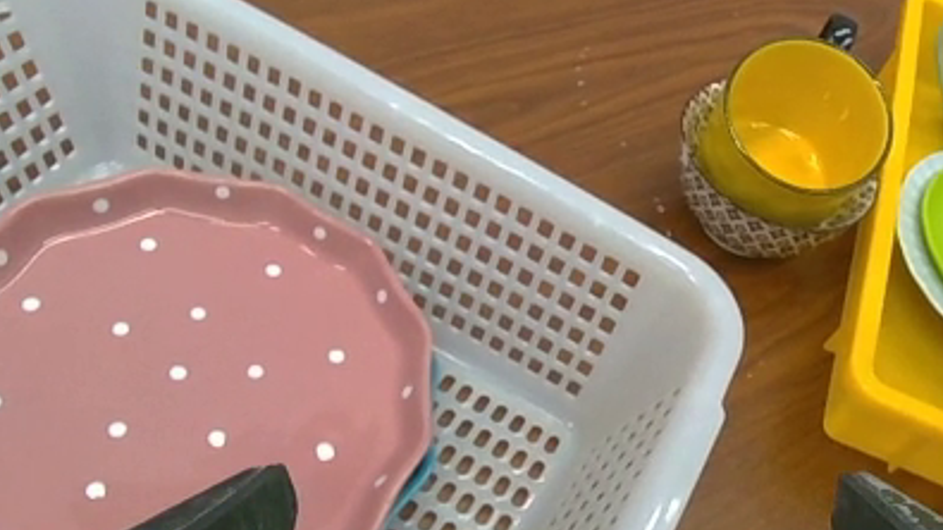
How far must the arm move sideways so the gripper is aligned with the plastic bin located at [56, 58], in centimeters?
23.4 centimeters to the left.
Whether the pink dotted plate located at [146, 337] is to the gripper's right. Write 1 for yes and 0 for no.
0
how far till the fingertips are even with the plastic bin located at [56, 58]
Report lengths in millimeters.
About 284 millimeters.
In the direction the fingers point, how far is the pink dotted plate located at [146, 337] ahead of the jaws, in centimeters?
About 17.1 centimeters.
